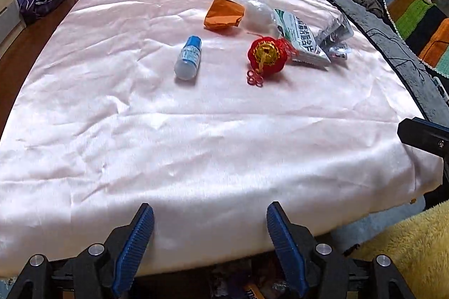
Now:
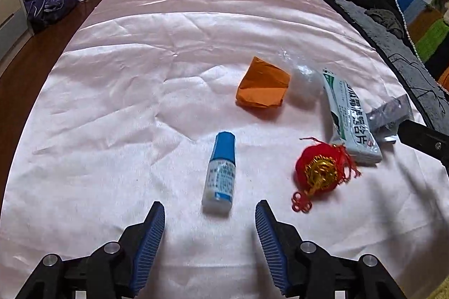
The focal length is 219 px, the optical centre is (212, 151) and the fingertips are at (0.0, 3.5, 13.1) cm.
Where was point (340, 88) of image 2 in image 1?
[290, 18]
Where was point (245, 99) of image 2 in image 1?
[210, 23]
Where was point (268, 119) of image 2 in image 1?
[229, 36]
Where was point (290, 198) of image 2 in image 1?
[245, 75]
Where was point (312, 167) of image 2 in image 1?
[258, 49]
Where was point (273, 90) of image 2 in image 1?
[231, 16]
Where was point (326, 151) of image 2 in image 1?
[269, 39]
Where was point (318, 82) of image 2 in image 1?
[268, 10]
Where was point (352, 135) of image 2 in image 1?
[299, 44]
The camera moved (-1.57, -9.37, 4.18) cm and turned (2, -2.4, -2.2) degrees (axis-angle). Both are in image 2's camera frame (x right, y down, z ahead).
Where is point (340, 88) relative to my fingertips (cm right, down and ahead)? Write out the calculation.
Same point in image 1: (290, 18)
Lens distortion: too large to triangulate
Depth by eye ≈ 19.0 cm
Right of the camera ≈ 13.2 cm
Down from the camera ≈ -6.4 cm
Offset = (right, down, depth) − fingertips = (13.2, -6.4, 19.0) − (0.0, 3.5, 13.1) = (13.2, -9.9, 5.9) cm
Would the fingertips close on that exact spot? no
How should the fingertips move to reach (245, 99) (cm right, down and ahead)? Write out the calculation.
Same point in image 1: (210, 23)
Lens distortion: too large to triangulate
Depth by eye ≈ 18.2 cm
Right of the camera = (x − centre x) × depth / focal length = (245 − 212) × 18.2 / 219 = 2.7 cm
Down from the camera = (y − centre y) × depth / focal length = (99 − 151) × 18.2 / 219 = -4.3 cm
Offset = (right, down, depth) − fingertips = (2.7, -4.3, 18.2) − (0.0, 3.5, 13.1) = (2.7, -7.8, 5.1) cm
Would the fingertips close on that exact spot? no
